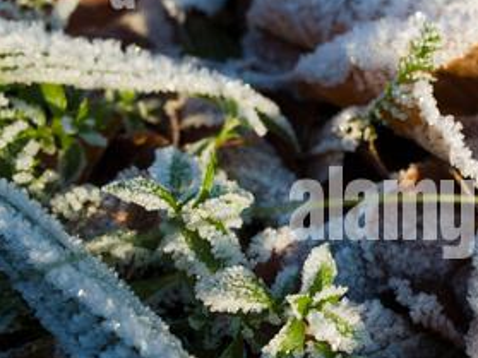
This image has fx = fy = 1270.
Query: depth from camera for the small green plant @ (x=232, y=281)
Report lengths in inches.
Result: 8.6 in, roughly.
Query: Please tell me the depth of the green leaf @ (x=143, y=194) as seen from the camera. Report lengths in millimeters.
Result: It's about 222 mm away.
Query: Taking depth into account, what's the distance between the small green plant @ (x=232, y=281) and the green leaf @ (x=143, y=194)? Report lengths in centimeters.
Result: approx 2.2 cm
